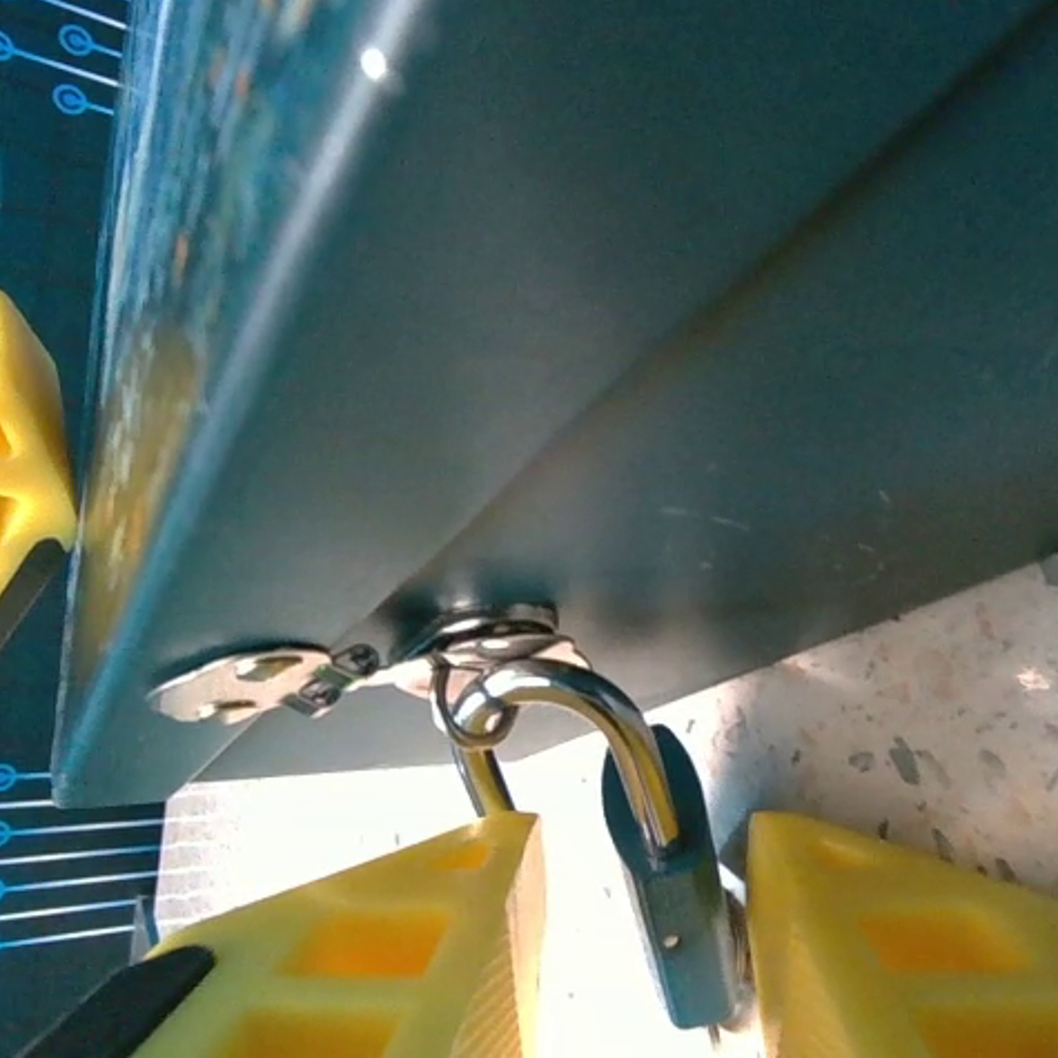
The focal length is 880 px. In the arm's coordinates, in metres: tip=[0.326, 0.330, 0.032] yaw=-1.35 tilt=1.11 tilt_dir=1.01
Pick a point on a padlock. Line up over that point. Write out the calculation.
Padlock: pixel (676, 892)
Where the gripper would land: (649, 855)
Error right in the picture ≈ 0.001 m
Error up in the picture ≈ -0.004 m
Picture right, in the arm's axes = (cos(yaw), sin(yaw)) = (cos(-1.35), sin(-1.35)) = (0.219, -0.976)
Picture up, in the arm's axes = (-sin(yaw), cos(yaw)) = (0.976, 0.219)
Move = error right * picture right + error up * picture up = 0.001 * (0.219, -0.976) + (-0.004) * (0.976, 0.219) = (-0.004, -0.002) m
Target = tip + move = (0.326, 0.330) + (-0.004, -0.002) = (0.322, 0.328) m
Distance to move = sqrt((-0.004)^2 + (-0.002)^2) = 0.004 m
Lined up already (within 0.02 m)? 0.004 < 0.02, so yes
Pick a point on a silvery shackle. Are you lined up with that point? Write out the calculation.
Silvery shackle: pixel (566, 702)
Where the gripper would land: (649, 855)
Error right in the picture ≈ 0.007 m (as if seen from straight overhead; perspective puts the point's pixel left of the landing spot)
Error up in the picture ≈ 0.016 m
Picture right, in the arm's axes = (cos(yaw), sin(yaw)) = (cos(-1.35), sin(-1.35)) = (0.219, -0.976)
Picture up, in the arm's axes = (-sin(yaw), cos(yaw)) = (0.976, 0.219)
Move = error right * picture right + error up * picture up = 0.007 * (0.219, -0.976) + 0.016 * (0.976, 0.219) = (0.017, -0.003) m
Target = tip + move = (0.326, 0.330) + (0.017, -0.003) = (0.343, 0.327) m
Distance to move = sqrt(0.017^2 + (-0.003)^2) = 0.017 m
Lined up (within 0.02 m)? 0.017 < 0.02, so yes
